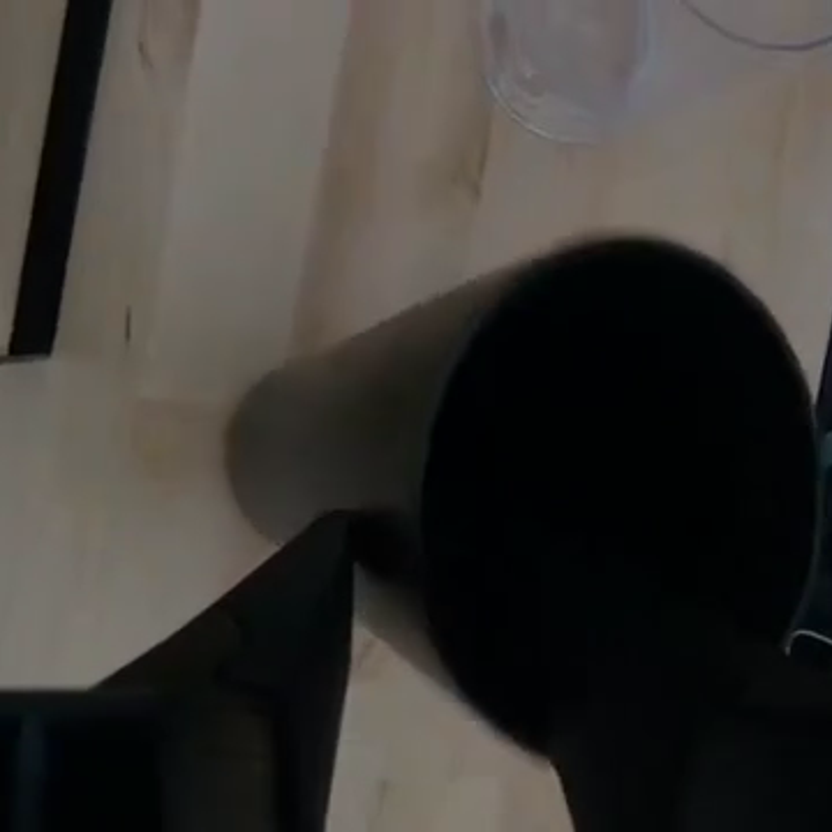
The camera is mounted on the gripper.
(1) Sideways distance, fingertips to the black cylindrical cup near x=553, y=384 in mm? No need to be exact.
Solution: 25 to the right
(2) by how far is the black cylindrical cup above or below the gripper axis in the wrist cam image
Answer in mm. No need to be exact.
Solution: 13 up
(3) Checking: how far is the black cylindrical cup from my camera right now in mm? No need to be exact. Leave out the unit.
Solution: 145
